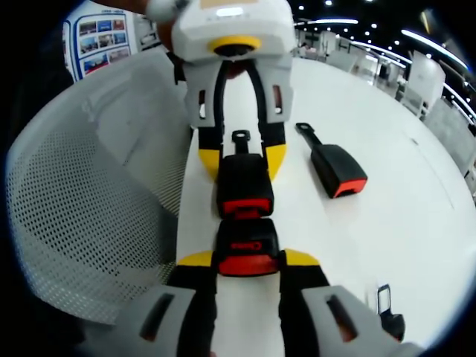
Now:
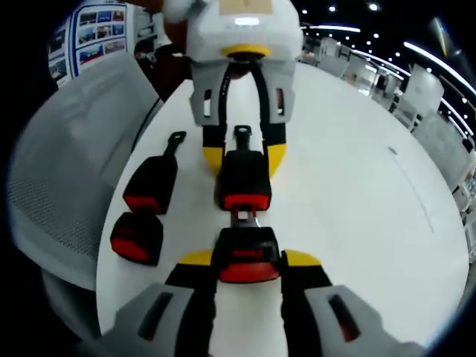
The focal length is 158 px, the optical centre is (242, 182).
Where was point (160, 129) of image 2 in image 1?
hidden
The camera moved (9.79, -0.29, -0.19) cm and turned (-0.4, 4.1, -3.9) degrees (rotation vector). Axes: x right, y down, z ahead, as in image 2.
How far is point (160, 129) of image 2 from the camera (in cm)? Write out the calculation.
Match in image 1: hidden, so can't triangulate
Depth by eye ≈ 26.5 cm
